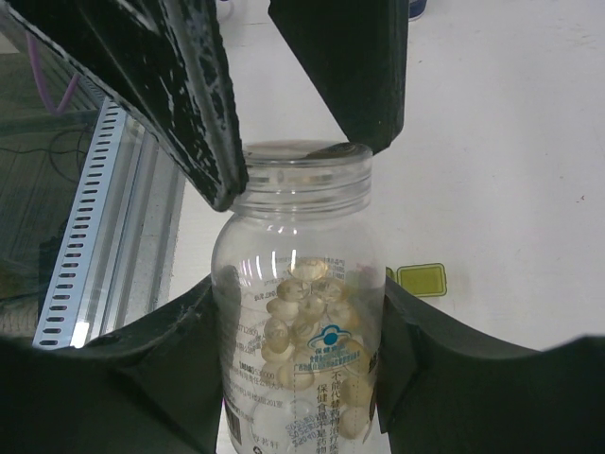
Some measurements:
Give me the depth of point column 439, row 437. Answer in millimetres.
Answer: Looks like 72 mm.
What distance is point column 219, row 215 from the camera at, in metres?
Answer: Looks like 0.384 m.
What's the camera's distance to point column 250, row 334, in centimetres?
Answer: I'd estimate 9.1 cm.
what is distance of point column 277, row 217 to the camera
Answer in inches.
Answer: The camera is 3.3 in from point column 277, row 217.
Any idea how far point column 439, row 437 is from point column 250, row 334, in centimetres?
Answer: Close to 4.7 cm.
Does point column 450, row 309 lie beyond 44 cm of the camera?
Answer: No
